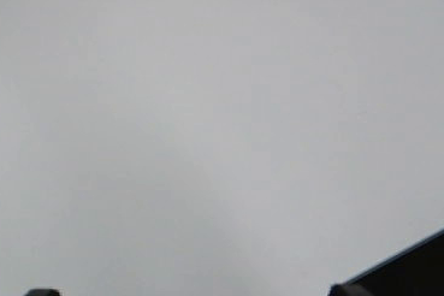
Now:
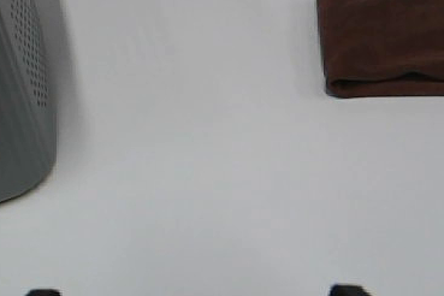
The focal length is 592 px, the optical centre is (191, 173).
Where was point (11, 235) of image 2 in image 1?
out of view
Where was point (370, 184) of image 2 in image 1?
[262, 49]
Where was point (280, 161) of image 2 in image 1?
[165, 34]
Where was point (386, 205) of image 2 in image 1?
[281, 71]
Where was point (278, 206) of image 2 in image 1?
[168, 87]
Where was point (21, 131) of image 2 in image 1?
out of view
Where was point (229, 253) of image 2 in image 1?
[120, 149]
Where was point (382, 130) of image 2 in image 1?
out of view
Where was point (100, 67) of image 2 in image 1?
out of view
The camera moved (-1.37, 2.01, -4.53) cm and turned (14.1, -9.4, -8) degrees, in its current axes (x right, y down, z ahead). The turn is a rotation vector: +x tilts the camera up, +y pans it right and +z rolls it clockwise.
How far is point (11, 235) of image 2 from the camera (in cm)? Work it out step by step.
In image 1: out of view, so can't triangulate
Depth ≈ 45.3 cm
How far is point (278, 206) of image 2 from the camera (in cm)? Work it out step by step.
In image 1: (168, 87)
Lens distortion: small
With the camera's turn undone = (168, 87) rotated by (-14.1, 9.4, 8) degrees = (268, 238)
Disparity in y = 238 − 206 = 32 px
Pixels from centre = 238 − 173 = 65 px
Depth = (focal length × move down − pixels from centre × move ahead) / disparity = (592 × 2.01 − 65 × (-4.53)) / 32 = (1189.92 − (-294.45)) / 32 = 1484.37 / 32 = 46.4 cm
